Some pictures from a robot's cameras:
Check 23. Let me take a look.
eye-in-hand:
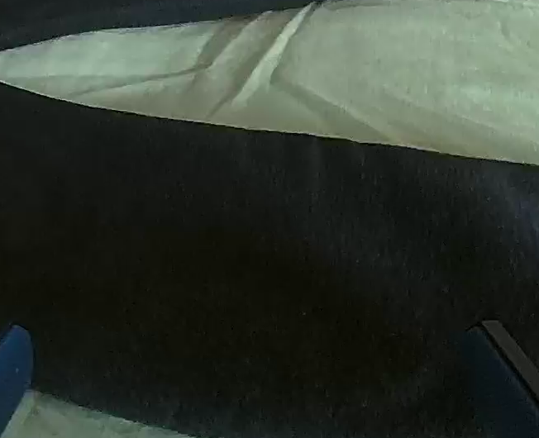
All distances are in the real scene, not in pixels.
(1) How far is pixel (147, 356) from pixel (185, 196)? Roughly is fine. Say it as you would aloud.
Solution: Six centimetres.
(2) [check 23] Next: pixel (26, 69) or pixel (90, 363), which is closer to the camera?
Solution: Pixel (90, 363).
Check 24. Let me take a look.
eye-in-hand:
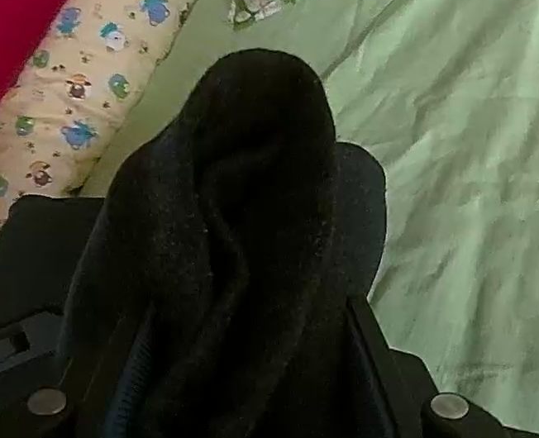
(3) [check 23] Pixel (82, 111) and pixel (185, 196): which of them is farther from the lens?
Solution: Pixel (82, 111).
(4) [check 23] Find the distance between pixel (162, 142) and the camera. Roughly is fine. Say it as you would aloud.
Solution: Eighteen centimetres.
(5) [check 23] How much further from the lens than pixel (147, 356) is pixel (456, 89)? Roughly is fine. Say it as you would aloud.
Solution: Ten centimetres.
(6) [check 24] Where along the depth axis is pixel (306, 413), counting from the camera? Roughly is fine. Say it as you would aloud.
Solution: Eleven centimetres.
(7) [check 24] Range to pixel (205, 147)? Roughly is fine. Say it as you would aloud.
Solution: Twelve centimetres.
